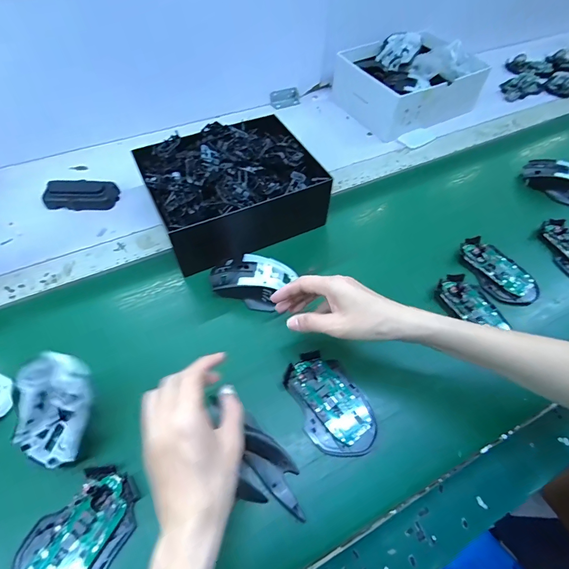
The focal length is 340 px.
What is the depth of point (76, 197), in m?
0.52
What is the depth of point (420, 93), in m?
0.65
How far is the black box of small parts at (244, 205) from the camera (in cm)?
50.1
